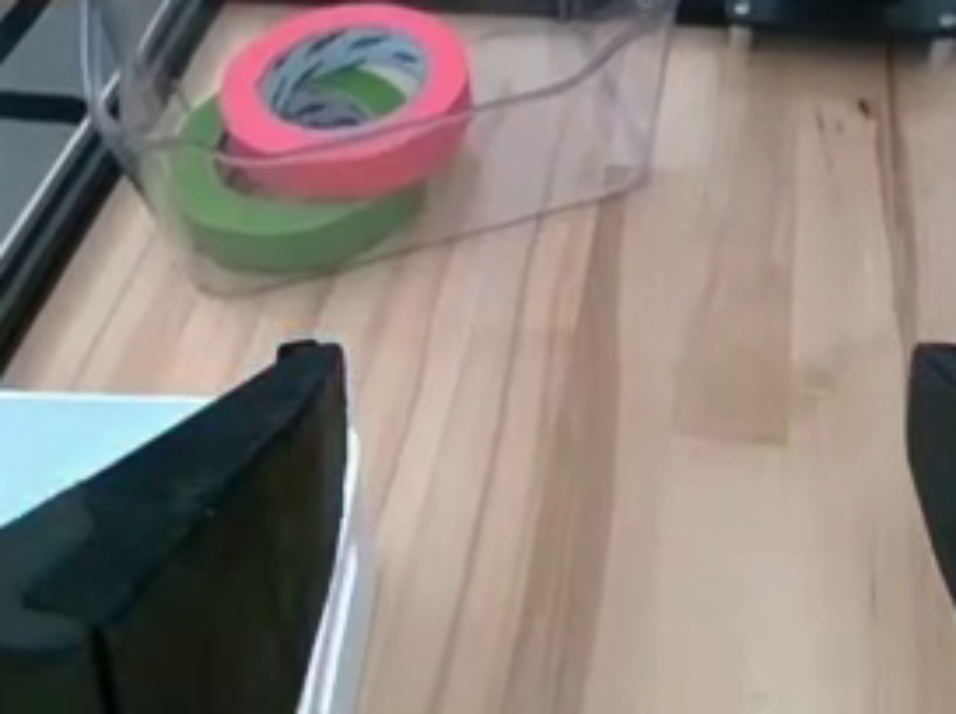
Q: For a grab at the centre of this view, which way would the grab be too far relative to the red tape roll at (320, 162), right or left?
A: right
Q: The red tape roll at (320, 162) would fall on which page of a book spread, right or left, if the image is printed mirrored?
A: right
